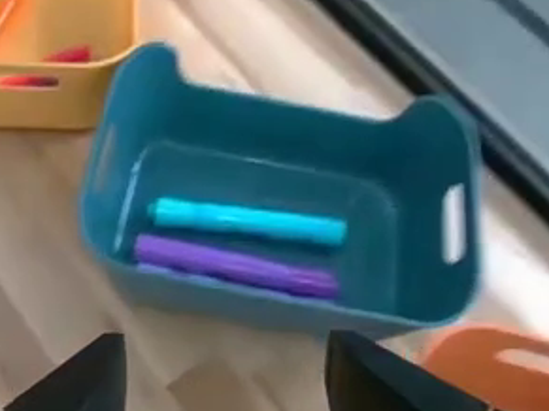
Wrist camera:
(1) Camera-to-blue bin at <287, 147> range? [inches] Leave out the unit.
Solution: 16.1
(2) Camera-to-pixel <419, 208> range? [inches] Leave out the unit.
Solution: 15.5
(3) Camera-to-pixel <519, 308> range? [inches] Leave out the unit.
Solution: 16.1
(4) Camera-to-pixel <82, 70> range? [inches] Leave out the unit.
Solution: 13.2
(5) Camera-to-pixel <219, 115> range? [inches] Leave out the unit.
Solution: 15.3
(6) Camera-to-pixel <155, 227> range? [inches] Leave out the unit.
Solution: 14.7
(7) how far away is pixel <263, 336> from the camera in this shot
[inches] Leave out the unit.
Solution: 14.2
